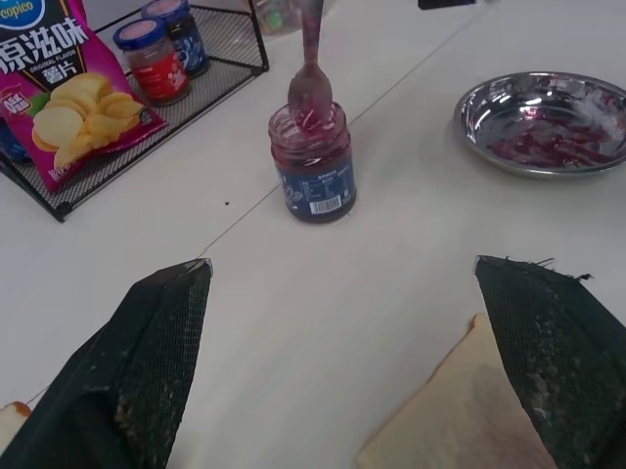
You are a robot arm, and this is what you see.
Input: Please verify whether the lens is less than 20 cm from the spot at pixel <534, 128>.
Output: no
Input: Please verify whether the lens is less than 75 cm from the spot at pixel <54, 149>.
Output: yes
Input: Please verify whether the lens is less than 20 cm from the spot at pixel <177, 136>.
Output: no
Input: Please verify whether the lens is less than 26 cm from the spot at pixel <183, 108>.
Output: no
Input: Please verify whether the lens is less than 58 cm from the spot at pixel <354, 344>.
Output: yes
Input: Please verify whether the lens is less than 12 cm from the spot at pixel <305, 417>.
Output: no
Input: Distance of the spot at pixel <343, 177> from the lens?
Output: Roughly 27.6 cm from the viewpoint.
